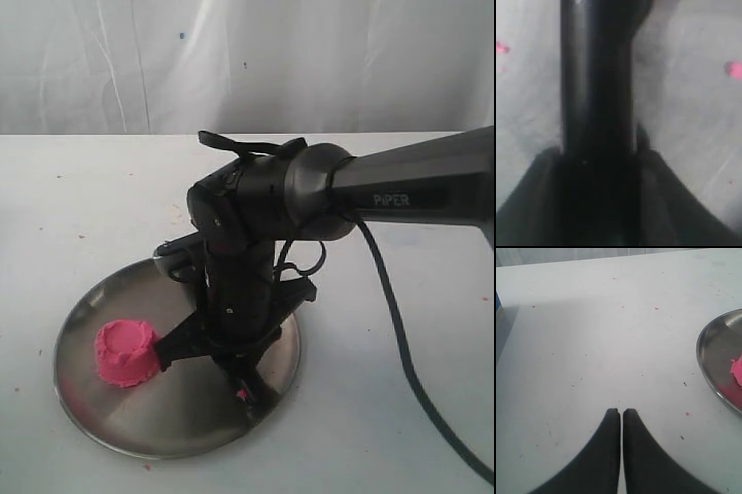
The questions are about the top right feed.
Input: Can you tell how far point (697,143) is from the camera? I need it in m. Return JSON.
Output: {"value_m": 0.127}
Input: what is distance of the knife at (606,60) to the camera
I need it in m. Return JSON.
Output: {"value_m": 0.099}
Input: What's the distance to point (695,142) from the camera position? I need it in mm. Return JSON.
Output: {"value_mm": 127}
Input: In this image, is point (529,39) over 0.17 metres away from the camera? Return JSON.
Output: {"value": false}
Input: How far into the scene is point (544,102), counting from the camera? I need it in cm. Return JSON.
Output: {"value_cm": 11.1}
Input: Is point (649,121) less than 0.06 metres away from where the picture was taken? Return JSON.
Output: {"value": false}
